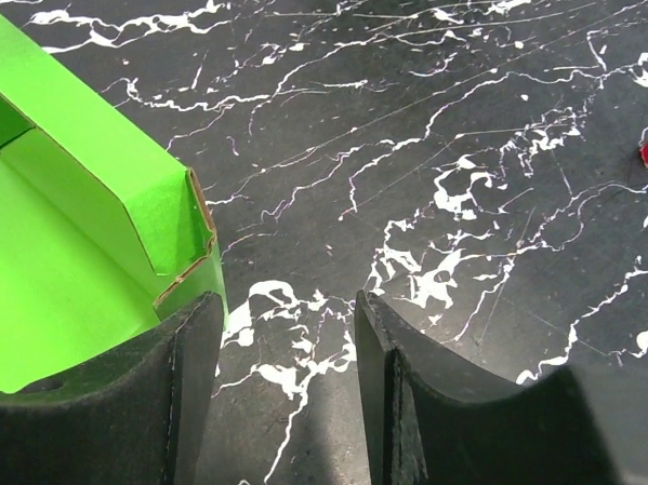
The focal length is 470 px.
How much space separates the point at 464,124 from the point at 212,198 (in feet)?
0.51

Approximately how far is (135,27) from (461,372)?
0.28 meters

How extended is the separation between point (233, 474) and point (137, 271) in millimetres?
93

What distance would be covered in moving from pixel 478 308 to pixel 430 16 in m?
0.21

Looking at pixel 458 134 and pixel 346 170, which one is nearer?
pixel 346 170

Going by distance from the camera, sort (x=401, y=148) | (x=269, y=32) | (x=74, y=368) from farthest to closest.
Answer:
(x=269, y=32), (x=401, y=148), (x=74, y=368)

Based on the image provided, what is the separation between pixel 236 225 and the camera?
229mm

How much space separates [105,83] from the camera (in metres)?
0.26

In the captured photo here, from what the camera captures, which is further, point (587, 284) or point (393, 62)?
point (393, 62)

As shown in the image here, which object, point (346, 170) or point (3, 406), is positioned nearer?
point (3, 406)

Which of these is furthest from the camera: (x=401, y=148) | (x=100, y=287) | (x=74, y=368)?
(x=401, y=148)

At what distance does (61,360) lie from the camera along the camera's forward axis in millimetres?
187

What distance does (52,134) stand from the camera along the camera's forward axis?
13.4 cm

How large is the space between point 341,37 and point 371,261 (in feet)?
0.51

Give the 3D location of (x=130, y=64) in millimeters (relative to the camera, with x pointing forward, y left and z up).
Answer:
(264, 111, 102)

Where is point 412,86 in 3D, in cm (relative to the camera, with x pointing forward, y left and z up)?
(28.9, -5.4, 9.5)

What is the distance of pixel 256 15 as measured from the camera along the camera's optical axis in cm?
29.7

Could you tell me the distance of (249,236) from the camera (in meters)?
0.23

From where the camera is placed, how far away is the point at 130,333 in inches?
7.74

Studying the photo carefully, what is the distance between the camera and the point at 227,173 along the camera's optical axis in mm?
241

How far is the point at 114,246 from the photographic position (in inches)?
7.96

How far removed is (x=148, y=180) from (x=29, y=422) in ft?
0.32

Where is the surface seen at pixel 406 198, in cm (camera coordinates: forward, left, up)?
(25.1, -4.3, 2.3)
